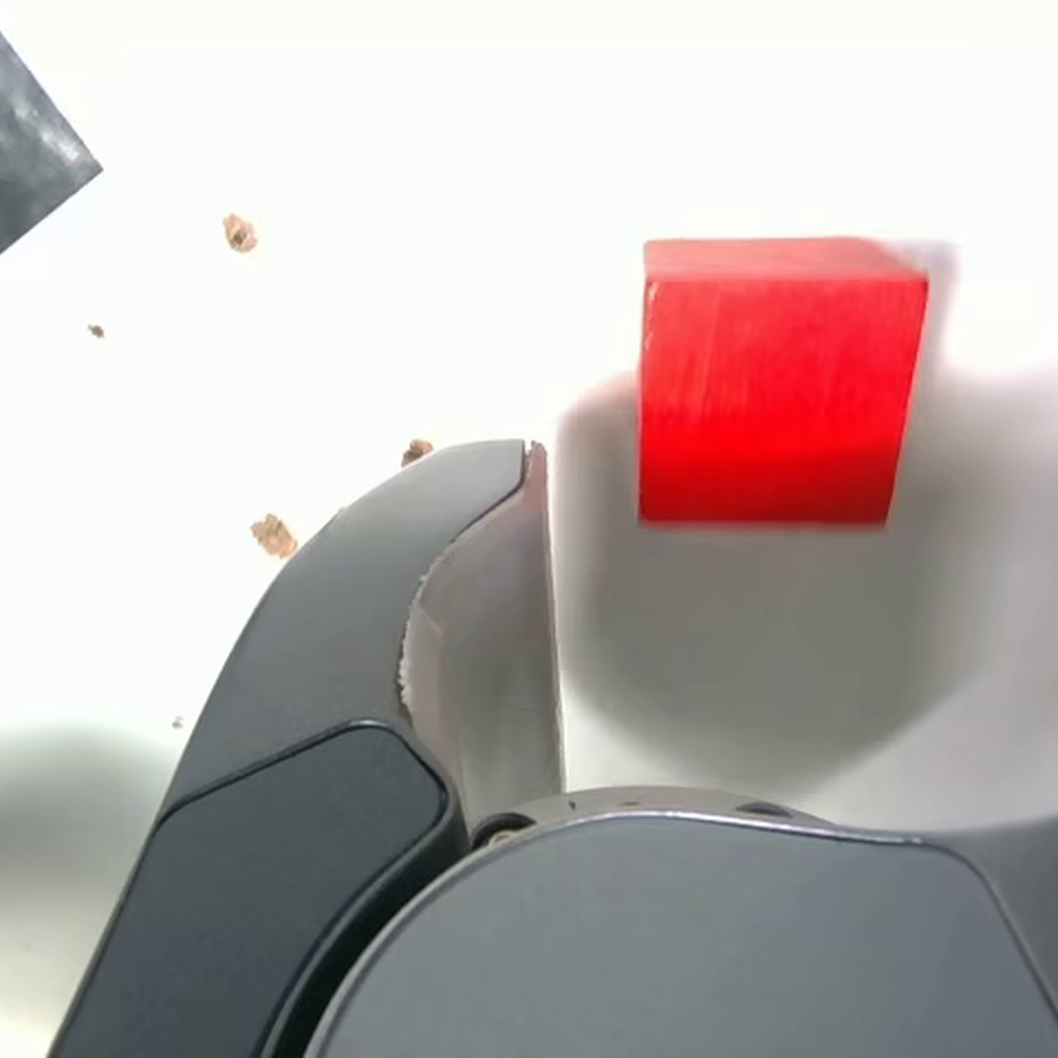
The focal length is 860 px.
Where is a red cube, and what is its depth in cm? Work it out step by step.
Location: (779, 351)
Edges: (781, 520), (784, 240)
Size in the image = sqrt((784 - 781)^2 + (520 - 240)^2) = 280 px
True size: about 4.8 cm
Distance from the camera = focal length * true size / size in the image = 860 * 4.8 / 280 = 14.7 cm
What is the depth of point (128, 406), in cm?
18.1
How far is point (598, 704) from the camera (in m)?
0.205
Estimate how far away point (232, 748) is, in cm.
7.3
